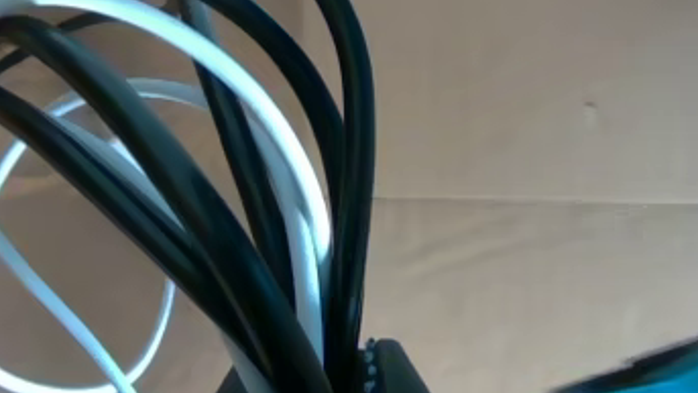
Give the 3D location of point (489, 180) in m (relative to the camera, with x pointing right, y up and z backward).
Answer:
(0.175, 0.022, -0.838)

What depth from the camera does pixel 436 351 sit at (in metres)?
0.886

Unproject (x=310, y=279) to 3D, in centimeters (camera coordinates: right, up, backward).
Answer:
(-0.5, -1.1, -8.8)

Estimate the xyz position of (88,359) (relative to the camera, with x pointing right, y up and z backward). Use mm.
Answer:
(-176, -109, -448)

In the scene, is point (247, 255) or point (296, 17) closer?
point (247, 255)

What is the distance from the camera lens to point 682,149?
0.772 m

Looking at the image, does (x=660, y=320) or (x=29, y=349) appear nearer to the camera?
(x=29, y=349)

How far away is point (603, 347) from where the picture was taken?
826 millimetres

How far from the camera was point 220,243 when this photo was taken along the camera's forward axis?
78 millimetres

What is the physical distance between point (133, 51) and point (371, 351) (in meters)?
0.447

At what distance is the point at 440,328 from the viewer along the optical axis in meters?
0.881

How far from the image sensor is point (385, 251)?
88.8cm

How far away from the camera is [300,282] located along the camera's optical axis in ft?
0.289

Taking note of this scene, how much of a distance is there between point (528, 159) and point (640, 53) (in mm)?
177

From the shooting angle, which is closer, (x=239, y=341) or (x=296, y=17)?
(x=239, y=341)

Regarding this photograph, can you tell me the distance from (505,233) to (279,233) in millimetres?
781

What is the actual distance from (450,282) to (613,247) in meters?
0.202

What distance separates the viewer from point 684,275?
0.791 meters

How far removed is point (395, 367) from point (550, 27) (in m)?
0.779

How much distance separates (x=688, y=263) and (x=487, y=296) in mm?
236

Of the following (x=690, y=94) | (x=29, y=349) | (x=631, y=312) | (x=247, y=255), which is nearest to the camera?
(x=247, y=255)

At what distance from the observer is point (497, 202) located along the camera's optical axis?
2.752 feet

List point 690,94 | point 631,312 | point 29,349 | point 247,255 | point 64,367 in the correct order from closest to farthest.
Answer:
point 247,255 → point 29,349 → point 64,367 → point 690,94 → point 631,312
